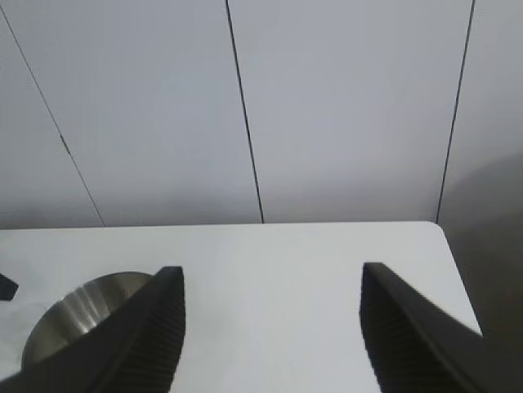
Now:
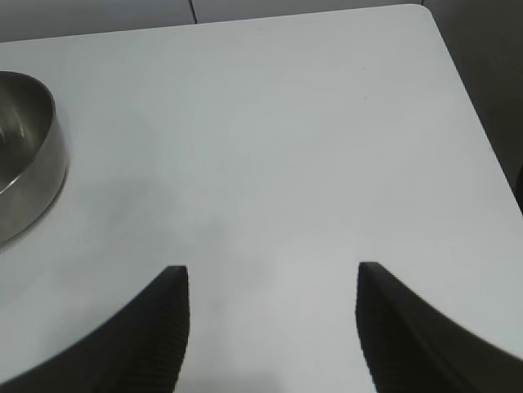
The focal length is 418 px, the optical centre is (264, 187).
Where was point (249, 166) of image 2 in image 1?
[304, 356]
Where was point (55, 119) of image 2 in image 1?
hidden
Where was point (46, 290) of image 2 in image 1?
out of view
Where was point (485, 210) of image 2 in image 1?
out of view
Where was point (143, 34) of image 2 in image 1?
[224, 231]
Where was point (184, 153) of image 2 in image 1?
[256, 340]
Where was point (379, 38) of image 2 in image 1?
[401, 248]
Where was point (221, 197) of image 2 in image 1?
[284, 382]
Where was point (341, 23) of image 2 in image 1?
[372, 232]
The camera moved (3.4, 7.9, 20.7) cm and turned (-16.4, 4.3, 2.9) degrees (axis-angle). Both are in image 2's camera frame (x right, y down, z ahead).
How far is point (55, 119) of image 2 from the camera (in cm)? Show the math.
In image 1: hidden, so can't triangulate
Estimated depth: about 38.6 cm
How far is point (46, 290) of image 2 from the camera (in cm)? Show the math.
In image 1: out of view, so can't triangulate
Estimated depth: about 35.5 cm
